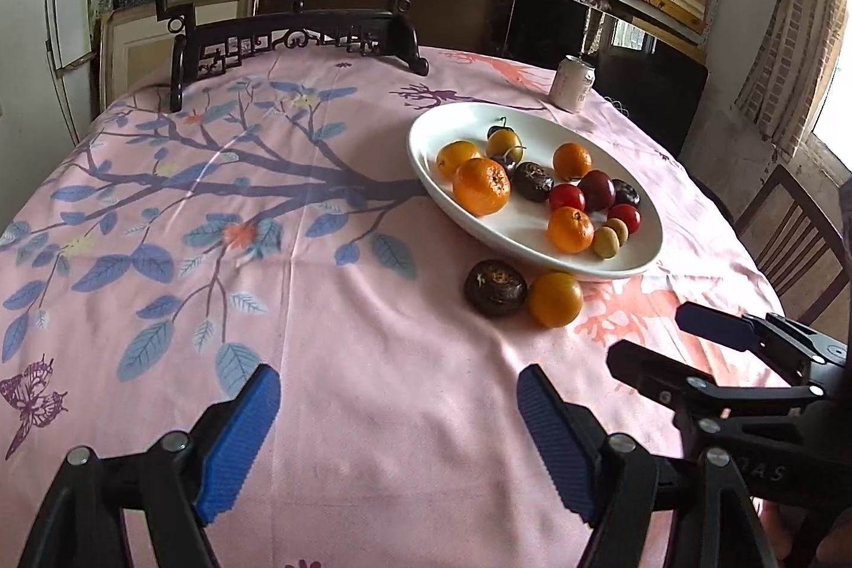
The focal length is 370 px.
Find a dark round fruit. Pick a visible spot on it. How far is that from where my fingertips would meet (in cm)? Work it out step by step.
Where the fingertips would meet: pixel (396, 365), depth ~ 13.1 cm
Dark round fruit: pixel (494, 288), depth ~ 22.1 cm
Forward = object depth - fingertip depth = 22.1 - 13.1 = 9.0 cm
Right of the fingertips ~ 6.0 cm
Down from the fingertips ~ -2.3 cm
Total distance = sqrt(forward**2 + right**2 + down**2) = sqrt(9.0**2 + 6.0**2 + (-2.3)**2) = 11.1 cm
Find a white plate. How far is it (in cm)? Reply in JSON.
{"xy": [524, 220], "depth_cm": 29.0}
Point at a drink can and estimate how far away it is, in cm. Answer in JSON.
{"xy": [575, 77], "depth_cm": 48.3}
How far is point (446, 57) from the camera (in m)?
0.62
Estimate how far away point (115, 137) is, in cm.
32.0
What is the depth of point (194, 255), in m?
0.23
